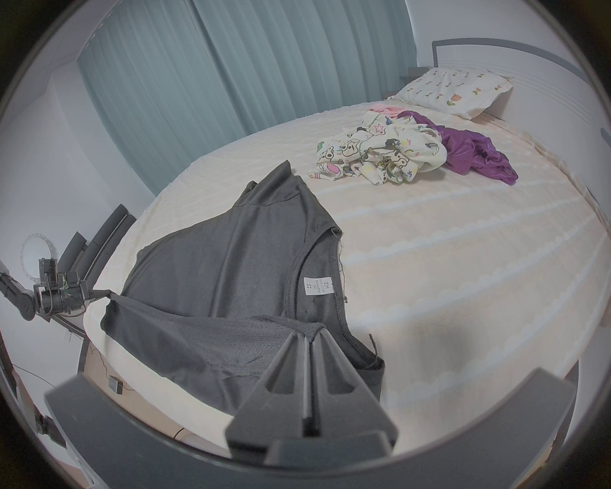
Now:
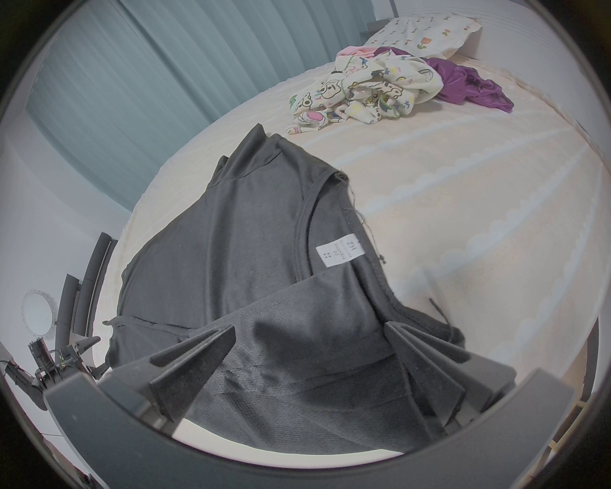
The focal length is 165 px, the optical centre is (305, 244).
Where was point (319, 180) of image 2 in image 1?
[319, 231]
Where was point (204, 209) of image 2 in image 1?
[228, 224]
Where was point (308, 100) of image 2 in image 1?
[331, 154]
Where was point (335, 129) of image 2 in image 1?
[347, 184]
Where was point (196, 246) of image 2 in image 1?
[215, 253]
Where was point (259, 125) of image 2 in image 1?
[287, 162]
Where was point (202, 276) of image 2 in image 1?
[216, 278]
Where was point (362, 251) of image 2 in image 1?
[332, 291]
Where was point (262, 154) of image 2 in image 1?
[284, 190]
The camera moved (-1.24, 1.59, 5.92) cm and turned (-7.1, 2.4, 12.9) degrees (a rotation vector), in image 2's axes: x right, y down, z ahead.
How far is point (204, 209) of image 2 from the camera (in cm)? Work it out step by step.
In image 1: (228, 224)
Lens distortion: too large to triangulate
Depth by eye ≈ 24.3 cm
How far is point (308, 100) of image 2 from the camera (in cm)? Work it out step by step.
In image 1: (331, 154)
Lens distortion: too large to triangulate
Depth by eye ≈ 22.2 cm
